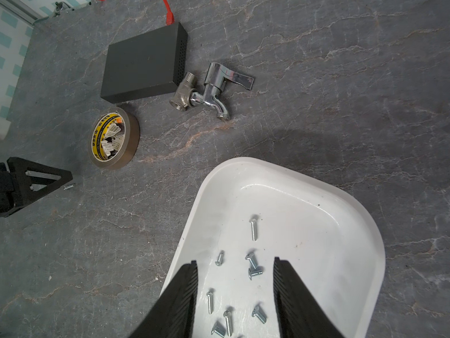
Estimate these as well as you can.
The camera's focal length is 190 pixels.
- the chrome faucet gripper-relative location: 7.0 cm to the left; 4.6 cm up; 23.0 cm forward
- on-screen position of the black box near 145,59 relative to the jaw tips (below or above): above
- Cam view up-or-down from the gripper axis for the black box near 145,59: up
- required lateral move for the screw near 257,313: right
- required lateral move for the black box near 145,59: left
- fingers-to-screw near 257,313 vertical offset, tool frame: 14.3 cm down
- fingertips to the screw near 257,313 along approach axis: 6.3 cm
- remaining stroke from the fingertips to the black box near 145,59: 30.6 cm
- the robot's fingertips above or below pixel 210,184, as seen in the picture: below
